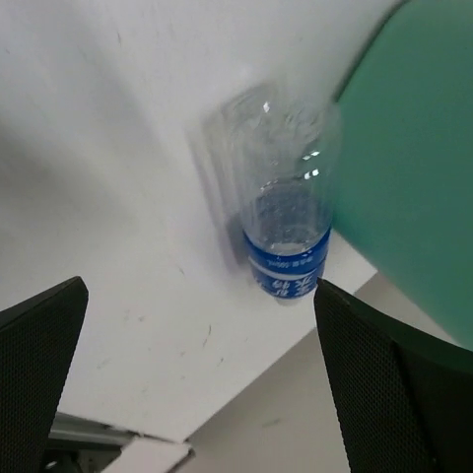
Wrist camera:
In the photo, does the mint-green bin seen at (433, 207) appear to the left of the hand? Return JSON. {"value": false}
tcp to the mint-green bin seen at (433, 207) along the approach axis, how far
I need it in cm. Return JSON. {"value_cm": 7.8}
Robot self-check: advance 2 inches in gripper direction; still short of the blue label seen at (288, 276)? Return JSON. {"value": true}
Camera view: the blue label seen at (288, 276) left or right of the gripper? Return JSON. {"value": "right"}
